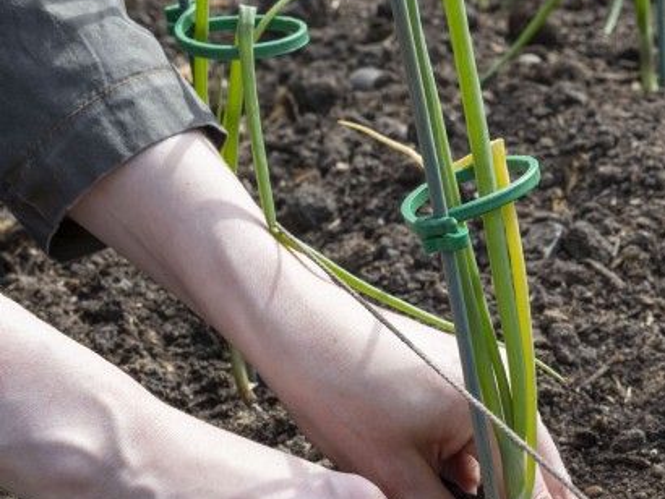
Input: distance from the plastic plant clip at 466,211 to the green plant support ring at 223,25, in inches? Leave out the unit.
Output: 7.6
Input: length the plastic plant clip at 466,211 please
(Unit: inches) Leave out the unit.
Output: 2.0
